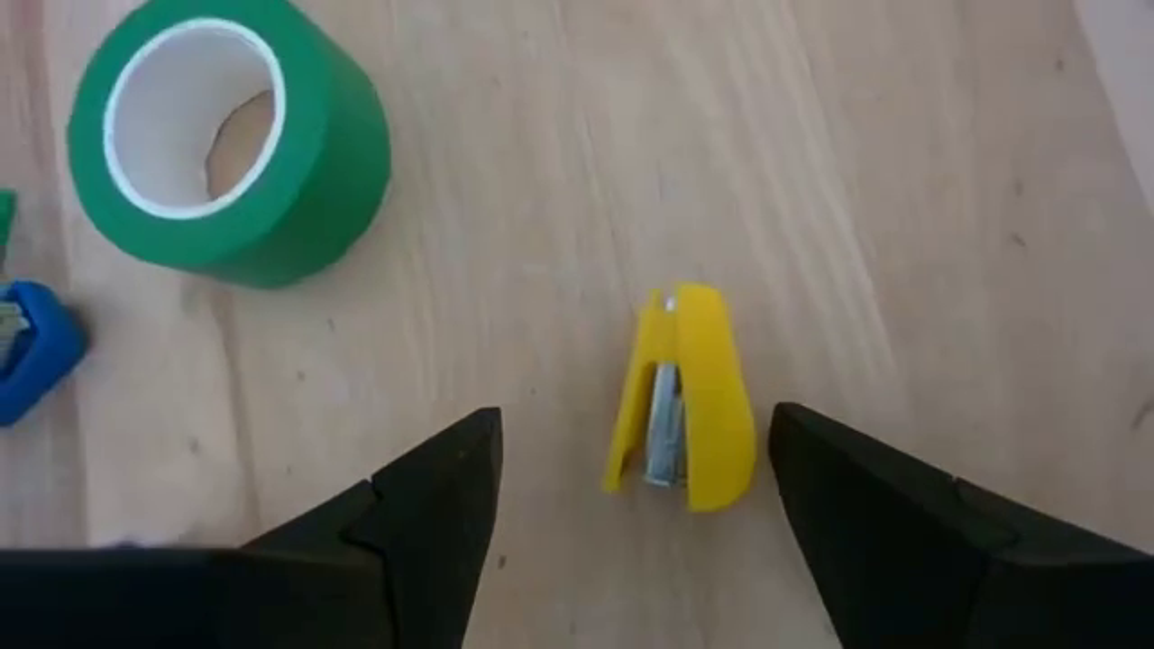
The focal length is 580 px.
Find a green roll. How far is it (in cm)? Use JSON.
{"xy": [193, 54], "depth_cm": 12.5}
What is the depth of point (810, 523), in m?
0.09
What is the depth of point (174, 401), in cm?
14.1
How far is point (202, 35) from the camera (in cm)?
12.1
